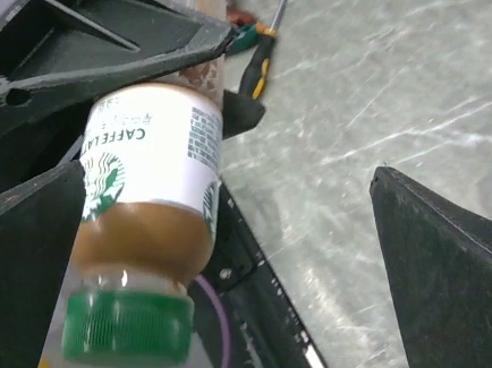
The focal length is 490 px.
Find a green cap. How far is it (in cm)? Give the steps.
Pixel: (127, 330)
Endpoints: (65, 323), (189, 335)
Size in pixels = sqrt((189 - 65)^2 + (335 - 323)^2) = 125 px
Actual size: about 3.7 cm
Depth = focal length * actual size / size in pixels = 490 * 3.7 / 125 = 14.5 cm
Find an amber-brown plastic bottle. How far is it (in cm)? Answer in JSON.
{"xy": [153, 128], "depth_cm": 17.2}
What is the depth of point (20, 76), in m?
0.191
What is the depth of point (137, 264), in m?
0.154
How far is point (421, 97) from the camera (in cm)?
54.8
